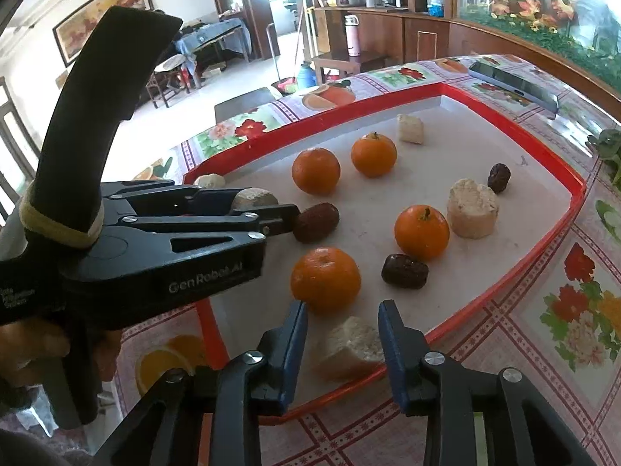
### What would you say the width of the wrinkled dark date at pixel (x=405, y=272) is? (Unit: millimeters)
Something like 17 millimetres.

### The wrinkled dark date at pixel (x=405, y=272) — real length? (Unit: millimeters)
26 millimetres, roughly.

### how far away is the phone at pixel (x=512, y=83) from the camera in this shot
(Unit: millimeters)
The depth is 306 millimetres.

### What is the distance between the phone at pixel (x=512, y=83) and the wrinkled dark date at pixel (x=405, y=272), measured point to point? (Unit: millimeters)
Around 401 millimetres, point to point.

